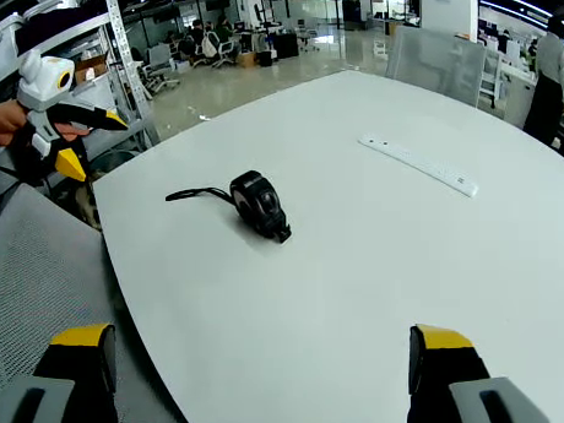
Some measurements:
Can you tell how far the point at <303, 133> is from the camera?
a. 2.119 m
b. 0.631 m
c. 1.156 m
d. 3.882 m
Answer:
b. 0.631 m
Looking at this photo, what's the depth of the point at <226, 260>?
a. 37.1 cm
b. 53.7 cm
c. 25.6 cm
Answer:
a. 37.1 cm
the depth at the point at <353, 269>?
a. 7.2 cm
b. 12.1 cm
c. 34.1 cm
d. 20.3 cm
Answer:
c. 34.1 cm
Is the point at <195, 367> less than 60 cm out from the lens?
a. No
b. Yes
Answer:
b. Yes
